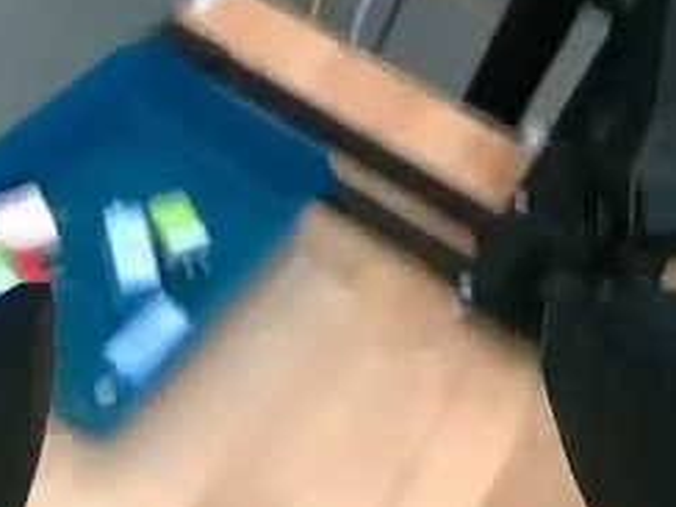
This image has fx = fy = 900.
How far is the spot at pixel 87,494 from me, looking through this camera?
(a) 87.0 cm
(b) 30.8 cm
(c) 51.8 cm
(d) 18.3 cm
c
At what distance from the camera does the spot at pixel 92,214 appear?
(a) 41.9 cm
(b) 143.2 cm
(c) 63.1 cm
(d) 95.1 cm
c
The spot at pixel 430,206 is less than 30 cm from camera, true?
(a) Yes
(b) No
b
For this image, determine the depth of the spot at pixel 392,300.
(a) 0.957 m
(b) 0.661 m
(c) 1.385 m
b
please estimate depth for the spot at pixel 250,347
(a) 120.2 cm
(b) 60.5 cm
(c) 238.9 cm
b
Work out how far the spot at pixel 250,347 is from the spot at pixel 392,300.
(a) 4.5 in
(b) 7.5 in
a
